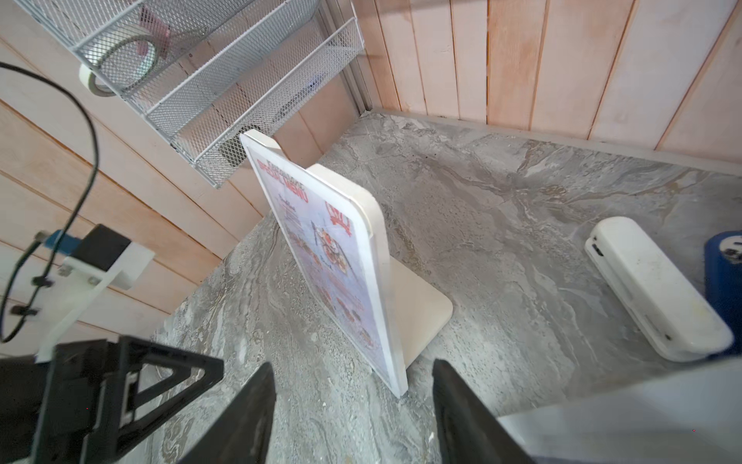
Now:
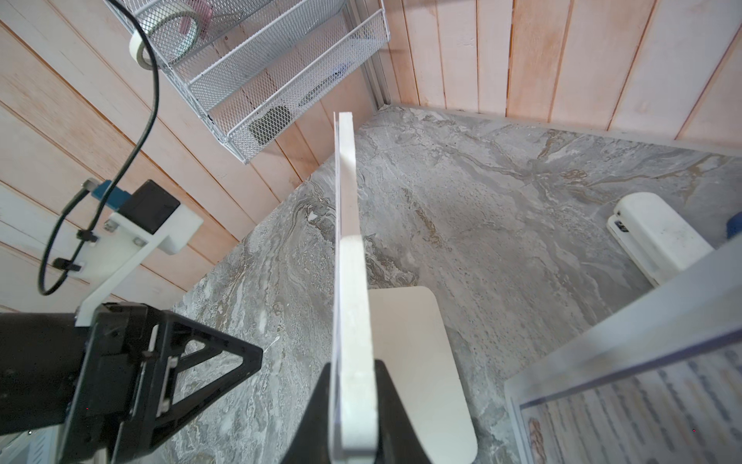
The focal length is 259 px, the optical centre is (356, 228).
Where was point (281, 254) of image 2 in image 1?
[262, 276]
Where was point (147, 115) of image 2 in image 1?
[111, 141]
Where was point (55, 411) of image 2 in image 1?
moved
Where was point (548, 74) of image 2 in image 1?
[527, 82]
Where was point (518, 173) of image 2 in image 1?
[497, 188]
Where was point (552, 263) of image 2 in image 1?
[530, 288]
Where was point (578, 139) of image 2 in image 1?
[557, 151]
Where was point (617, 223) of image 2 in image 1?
[594, 246]
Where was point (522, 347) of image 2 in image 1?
[499, 380]
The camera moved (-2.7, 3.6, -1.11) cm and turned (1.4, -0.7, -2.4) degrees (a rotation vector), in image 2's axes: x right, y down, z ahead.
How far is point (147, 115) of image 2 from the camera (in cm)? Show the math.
Match in image 1: (111, 141)
Lens distortion: small
With the camera's turn undone = (111, 141) rotated by (-1.4, 0.7, 2.4) degrees = (123, 139)
Parallax in x = 123 - 147 = -24 px
Pixels from centre = 123 - 356 = -233 px
Depth = (focal length * move right - pixels from centre * move ahead) / parallax = (259 * (-2.7) - (-233) * (-1.11)) / (-24) = (-699.3 - 258.63) / (-24) = -957.93 / (-24) = 39.9 cm
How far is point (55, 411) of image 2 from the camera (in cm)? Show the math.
Match in image 1: it moved, so can't triangulate
Estimated depth ~ 12.8 cm
